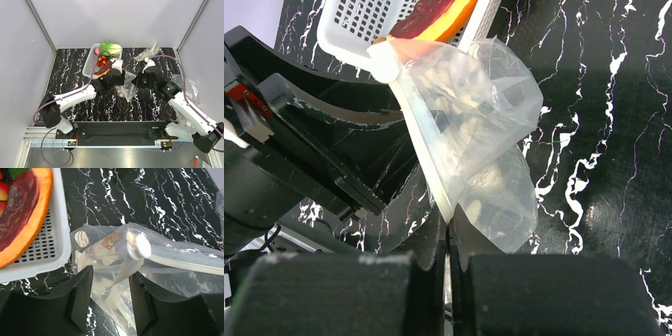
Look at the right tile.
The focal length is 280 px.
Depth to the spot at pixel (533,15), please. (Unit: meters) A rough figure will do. 0.38 m
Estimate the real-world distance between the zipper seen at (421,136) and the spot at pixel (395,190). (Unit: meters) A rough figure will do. 0.07 m
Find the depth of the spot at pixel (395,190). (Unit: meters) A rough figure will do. 0.19 m
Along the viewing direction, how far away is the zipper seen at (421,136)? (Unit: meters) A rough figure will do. 0.13 m
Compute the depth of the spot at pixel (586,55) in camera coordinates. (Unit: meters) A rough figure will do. 0.35 m
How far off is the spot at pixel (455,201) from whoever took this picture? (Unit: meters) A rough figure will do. 0.13 m
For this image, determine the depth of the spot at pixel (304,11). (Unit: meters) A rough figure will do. 0.60 m
